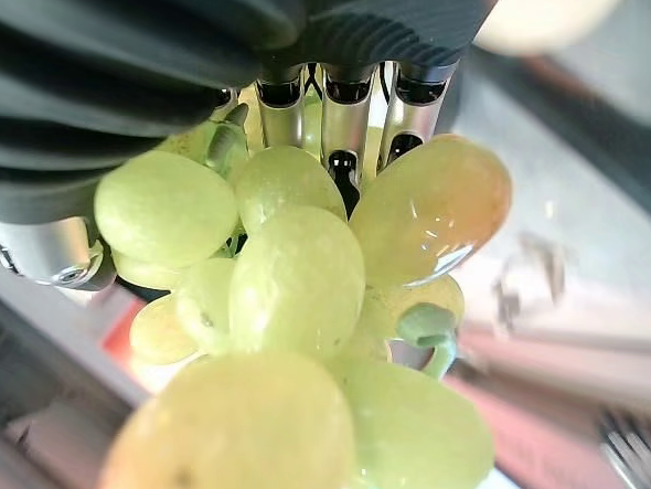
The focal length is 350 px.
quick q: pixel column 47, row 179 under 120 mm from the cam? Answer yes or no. Yes.
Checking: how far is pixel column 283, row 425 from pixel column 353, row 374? 2.1 cm.
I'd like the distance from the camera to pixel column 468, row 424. 7.8 cm.
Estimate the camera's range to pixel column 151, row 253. 8.1 cm.
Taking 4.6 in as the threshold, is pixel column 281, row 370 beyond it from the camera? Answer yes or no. No.
